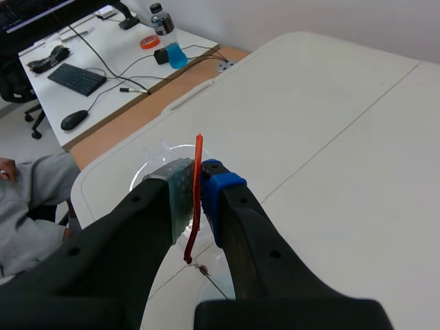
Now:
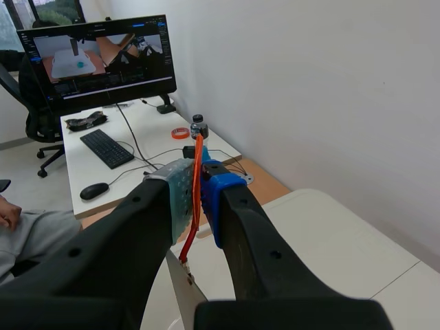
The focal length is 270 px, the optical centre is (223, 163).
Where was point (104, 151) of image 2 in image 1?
[75, 81]
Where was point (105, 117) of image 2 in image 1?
[67, 49]
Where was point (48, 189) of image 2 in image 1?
[47, 147]
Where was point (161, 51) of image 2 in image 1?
out of view
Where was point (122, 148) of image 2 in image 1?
[91, 73]
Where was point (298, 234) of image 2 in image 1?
[280, 78]
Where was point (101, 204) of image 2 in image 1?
[85, 130]
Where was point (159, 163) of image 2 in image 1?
[132, 76]
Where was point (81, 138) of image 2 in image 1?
[48, 77]
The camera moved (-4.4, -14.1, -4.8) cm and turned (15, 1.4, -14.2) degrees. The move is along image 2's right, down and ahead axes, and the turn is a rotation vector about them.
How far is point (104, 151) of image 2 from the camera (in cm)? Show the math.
In image 1: (75, 81)
Lens distortion: small
Without the rotation = (75, 81) rotated by (-15, -1.4, 14.2) degrees = (91, 120)
Parallax in y = 120 − 151 = -31 px
Pixels from centre = 120 − 163 = -43 px
Depth = (focal length × move down − pixels from centre × move ahead) / parallax = (270 × (-14.1) − (-43) × (-4.8)) / (-31) = (-3807 − 206.4) / (-31) = -4013.4 / (-31) = 129.5 cm
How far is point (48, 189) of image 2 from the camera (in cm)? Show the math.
In image 1: (47, 147)
Lens distortion: small
Without the rotation = (47, 147) rotated by (-15, -1.4, 14.2) degrees = (39, 173)
Parallax in y = 173 − 189 = -16 px
Pixels from centre = 173 − 163 = 10 px
Depth = (focal length × move down − pixels from centre × move ahead) / parallax = (270 × (-14.1) − 10 × (-4.8)) / (-16) = (-3807 − (-48)) / (-16) = -3759 / (-16) = 234.9 cm
